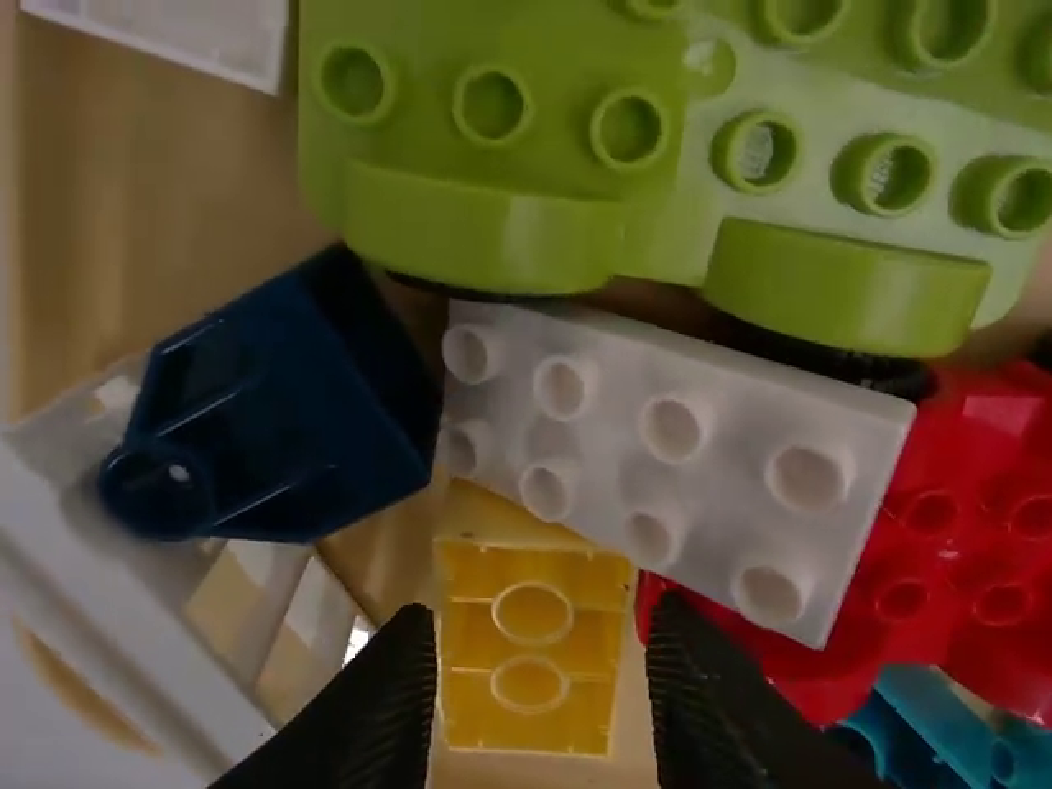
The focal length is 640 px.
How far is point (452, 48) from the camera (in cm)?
7.4
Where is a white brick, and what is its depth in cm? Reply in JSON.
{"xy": [658, 436], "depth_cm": 8.2}
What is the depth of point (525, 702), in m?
0.108
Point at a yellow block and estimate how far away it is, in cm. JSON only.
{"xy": [531, 650], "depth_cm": 10.4}
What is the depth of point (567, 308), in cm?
8.8
